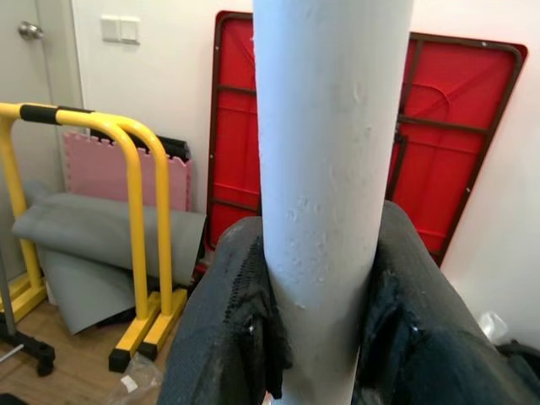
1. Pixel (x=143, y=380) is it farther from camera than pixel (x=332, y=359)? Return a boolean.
True
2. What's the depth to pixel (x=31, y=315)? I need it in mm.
Pixel (x=31, y=315) sits about 1141 millimeters away.
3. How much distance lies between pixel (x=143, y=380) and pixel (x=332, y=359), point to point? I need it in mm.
approx 1063 millimeters
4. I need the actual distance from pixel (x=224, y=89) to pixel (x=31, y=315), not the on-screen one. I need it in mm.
Just about 981 millimeters.
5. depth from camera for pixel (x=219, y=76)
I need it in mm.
1031 millimeters or so.
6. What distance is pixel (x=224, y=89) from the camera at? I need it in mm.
Around 1042 millimeters.
